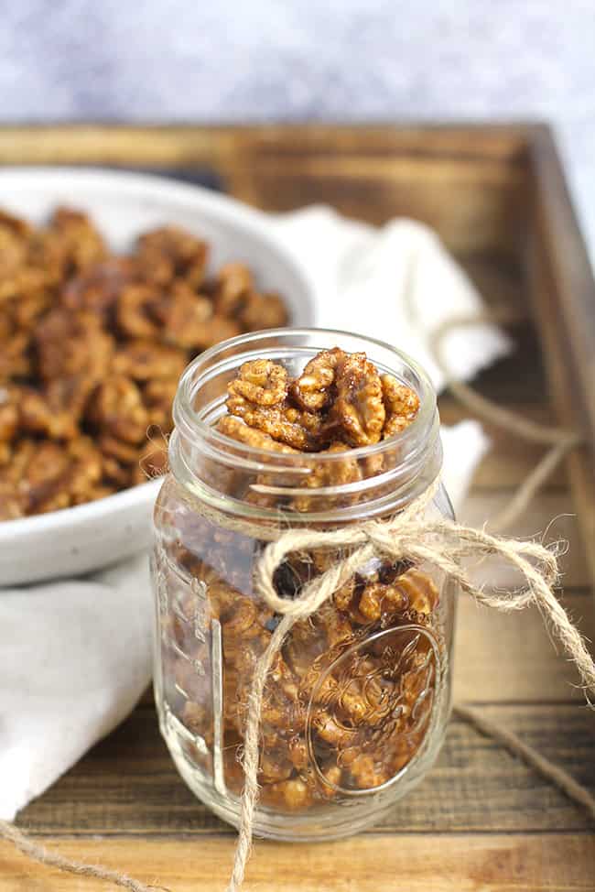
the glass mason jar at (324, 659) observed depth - 437 mm
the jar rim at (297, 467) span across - 69 mm
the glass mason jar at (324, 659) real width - 78 mm
